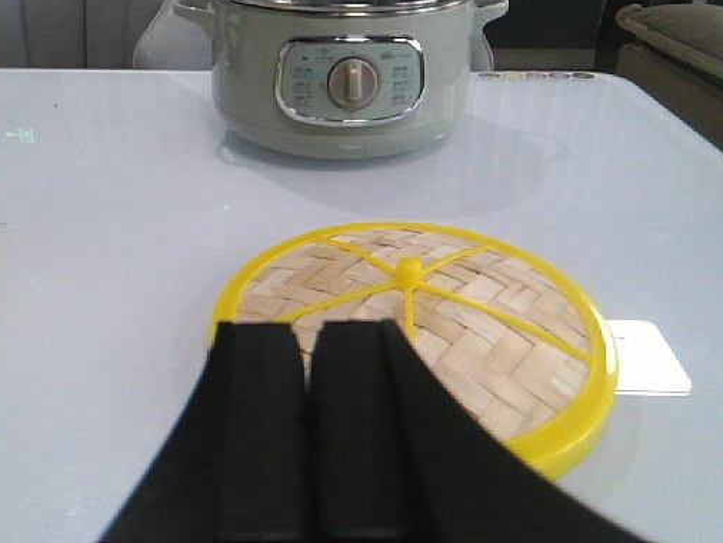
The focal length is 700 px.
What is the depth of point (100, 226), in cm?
52.4
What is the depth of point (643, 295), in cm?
44.6
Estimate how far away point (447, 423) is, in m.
0.084
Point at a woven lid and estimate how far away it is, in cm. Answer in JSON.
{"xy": [512, 336], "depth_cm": 35.8}
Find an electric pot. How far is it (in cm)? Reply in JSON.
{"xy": [340, 39], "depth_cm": 54.9}
